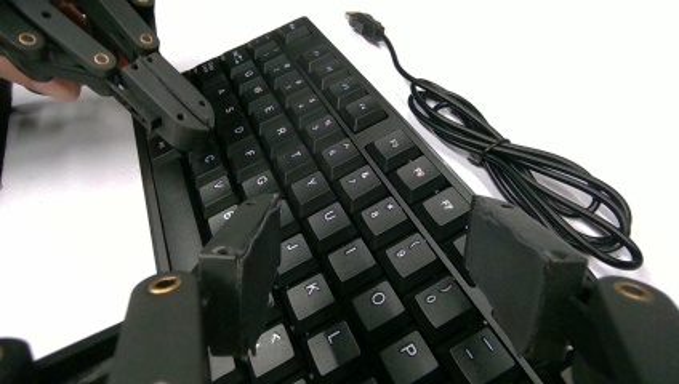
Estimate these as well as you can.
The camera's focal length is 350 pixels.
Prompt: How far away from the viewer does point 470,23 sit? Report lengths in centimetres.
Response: 23.2 centimetres

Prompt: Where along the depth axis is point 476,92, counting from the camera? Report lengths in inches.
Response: 7.7 inches

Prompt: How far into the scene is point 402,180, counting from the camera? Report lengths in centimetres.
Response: 14.1 centimetres

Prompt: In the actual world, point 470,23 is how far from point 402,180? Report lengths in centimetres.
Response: 15.4 centimetres

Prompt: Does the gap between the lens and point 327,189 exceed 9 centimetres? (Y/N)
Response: Y

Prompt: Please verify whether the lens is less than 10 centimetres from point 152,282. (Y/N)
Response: Y

